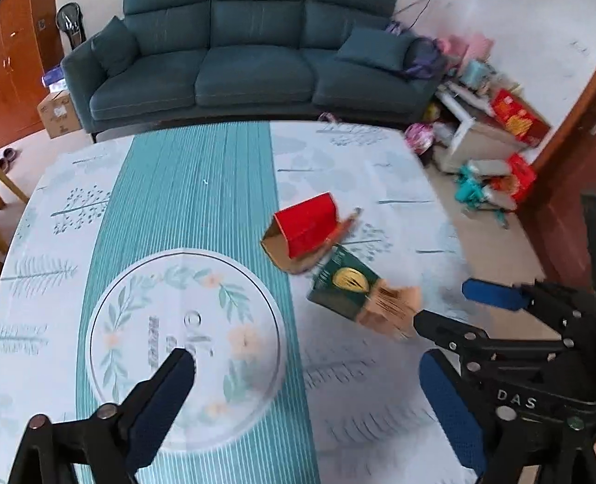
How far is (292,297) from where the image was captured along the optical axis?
270 millimetres

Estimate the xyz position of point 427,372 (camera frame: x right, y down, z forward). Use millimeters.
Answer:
(51, 50, 94)

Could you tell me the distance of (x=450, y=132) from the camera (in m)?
1.46

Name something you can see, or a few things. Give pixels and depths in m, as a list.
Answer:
- teal sofa (254, 66): 1.209 m
- table (374, 423): 0.207 m

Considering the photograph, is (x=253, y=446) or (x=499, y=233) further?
(x=499, y=233)

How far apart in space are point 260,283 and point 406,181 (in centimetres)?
26.7

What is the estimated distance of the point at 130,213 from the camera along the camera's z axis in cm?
30.6

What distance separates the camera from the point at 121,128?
140.1cm

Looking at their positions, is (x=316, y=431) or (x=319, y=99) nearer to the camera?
(x=316, y=431)

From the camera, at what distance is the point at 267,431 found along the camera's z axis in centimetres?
19.6

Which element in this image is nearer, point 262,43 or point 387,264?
point 387,264

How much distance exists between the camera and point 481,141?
50.78 inches

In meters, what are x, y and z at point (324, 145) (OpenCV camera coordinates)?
(0.039, -0.147, 0.417)

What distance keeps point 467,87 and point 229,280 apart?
1946 mm

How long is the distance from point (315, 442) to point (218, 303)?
15.3 cm

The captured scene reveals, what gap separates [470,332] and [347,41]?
69.27 inches

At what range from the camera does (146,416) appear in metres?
0.07

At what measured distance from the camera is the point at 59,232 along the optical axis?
27.8cm
